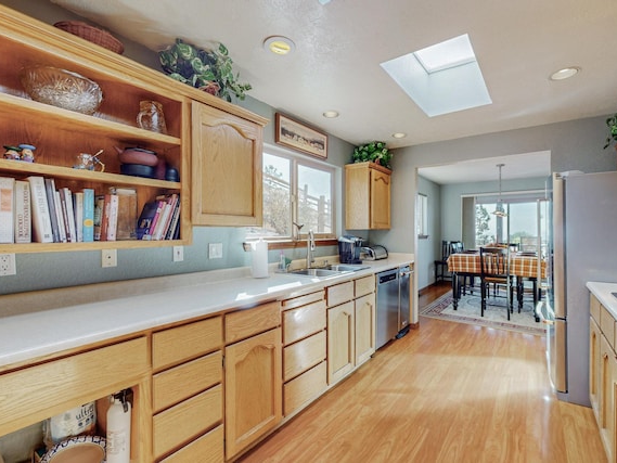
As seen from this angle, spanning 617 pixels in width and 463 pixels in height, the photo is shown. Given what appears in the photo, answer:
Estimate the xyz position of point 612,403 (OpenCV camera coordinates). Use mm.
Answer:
(1493, 847, 1462)

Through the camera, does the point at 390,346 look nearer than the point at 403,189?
Yes

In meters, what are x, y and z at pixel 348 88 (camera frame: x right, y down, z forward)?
(0.31, -1.08, 2.31)

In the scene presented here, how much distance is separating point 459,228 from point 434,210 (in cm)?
76

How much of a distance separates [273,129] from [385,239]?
2121 millimetres

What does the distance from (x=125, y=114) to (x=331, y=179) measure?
2284mm

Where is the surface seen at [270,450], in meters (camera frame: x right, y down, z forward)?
(-0.21, 1.23, 1.74)

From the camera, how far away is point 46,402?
1.02 metres

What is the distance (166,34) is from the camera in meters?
1.72

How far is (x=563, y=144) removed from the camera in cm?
289

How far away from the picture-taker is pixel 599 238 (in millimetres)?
1985

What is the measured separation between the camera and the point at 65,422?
1.31 meters

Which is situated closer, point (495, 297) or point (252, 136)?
point (252, 136)

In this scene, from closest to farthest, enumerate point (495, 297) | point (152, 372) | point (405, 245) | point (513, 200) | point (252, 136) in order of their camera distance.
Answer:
point (152, 372)
point (252, 136)
point (405, 245)
point (495, 297)
point (513, 200)

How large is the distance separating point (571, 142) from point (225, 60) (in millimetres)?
3184

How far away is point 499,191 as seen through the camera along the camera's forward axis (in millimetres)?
6544

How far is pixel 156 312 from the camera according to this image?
135cm

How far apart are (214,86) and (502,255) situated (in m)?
4.27

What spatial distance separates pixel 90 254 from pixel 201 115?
921 millimetres

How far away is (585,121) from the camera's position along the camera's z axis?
2.80m

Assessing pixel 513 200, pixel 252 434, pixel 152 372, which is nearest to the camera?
pixel 152 372

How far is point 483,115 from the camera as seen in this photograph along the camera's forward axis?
2792 millimetres

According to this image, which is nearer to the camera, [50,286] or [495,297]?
[50,286]
